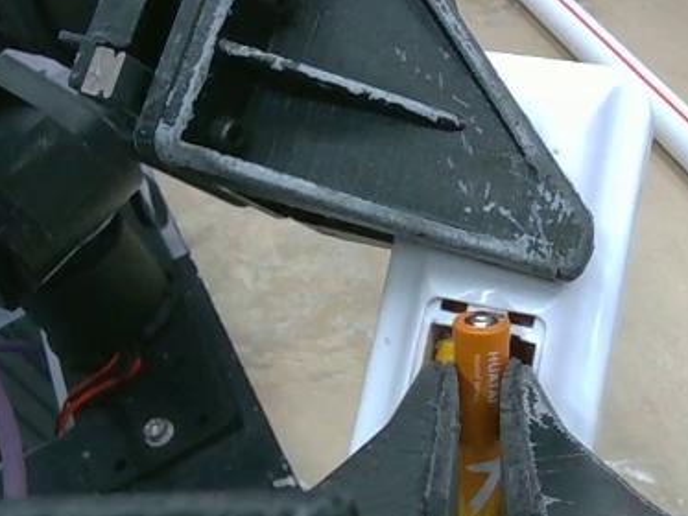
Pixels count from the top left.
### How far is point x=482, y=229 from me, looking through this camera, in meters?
~0.148 meters

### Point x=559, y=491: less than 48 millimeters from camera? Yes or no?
No

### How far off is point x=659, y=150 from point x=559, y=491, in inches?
~14.9 inches

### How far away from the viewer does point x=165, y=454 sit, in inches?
~15.0 inches

